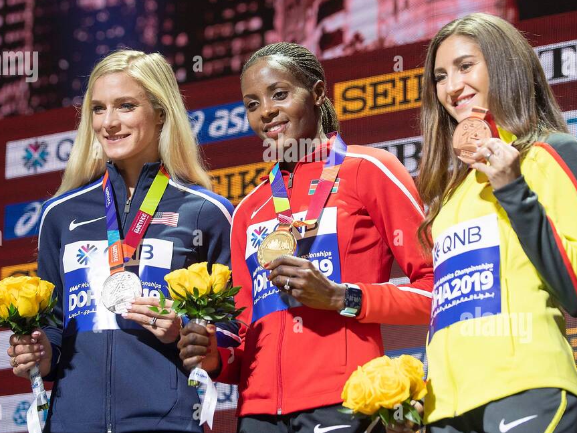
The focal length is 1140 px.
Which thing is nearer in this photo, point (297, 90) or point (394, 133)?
point (297, 90)

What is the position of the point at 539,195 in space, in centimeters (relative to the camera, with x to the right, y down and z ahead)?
(58, -5, 264)

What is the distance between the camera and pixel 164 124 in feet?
11.7

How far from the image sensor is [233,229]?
11.0ft

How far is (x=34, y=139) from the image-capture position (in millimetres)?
4928

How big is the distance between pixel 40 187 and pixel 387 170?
7.04ft

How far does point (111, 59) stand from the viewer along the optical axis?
3631mm

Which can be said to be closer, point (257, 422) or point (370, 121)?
point (257, 422)

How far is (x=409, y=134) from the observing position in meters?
4.28

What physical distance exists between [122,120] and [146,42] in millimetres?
1230

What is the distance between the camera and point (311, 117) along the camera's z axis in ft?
10.9

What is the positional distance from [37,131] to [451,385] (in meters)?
2.83

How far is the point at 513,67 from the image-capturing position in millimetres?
2860

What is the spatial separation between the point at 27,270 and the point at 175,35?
1142mm

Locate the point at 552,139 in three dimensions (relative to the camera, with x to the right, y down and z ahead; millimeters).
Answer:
(632, -184, 2713)

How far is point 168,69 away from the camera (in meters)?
3.66

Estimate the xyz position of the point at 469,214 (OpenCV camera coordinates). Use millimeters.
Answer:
(441, -5, 2765)

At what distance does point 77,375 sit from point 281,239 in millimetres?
711

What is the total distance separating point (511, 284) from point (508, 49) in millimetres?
646

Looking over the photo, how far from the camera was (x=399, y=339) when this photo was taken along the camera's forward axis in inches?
167

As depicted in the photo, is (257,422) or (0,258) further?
(0,258)
